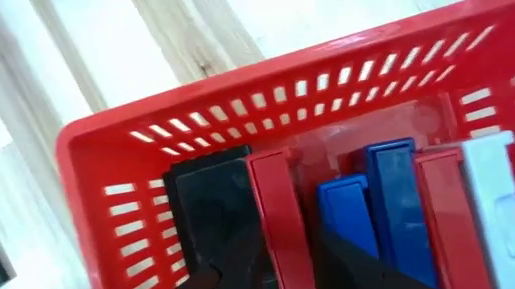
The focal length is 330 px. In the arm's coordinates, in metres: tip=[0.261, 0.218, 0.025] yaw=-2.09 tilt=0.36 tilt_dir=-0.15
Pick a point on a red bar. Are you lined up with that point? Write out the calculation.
Red bar: pixel (280, 225)
Going straight down, the gripper lands at: (289, 237)
Offset right in the picture ≈ -0.002 m
Offset up in the picture ≈ 0.006 m
Picture right, in the arm's axes = (cos(yaw), sin(yaw)) = (cos(-2.09), sin(-2.09)) = (-0.496, -0.868)
Picture up, in the arm's axes = (-sin(yaw), cos(yaw)) = (0.868, -0.496)
Move = offset right × picture right + offset up × picture up = -0.002 × (-0.496, -0.868) + 0.006 × (0.868, -0.496) = (0.006, -0.001) m
New position = tip + move = (0.261, 0.218) + (0.006, -0.001) = (0.267, 0.217) m
Length of the move = √(0.006² + (-0.001)²) = 0.006 m
Lined up (within 0.02 m)? 0.006 < 0.02, so yes
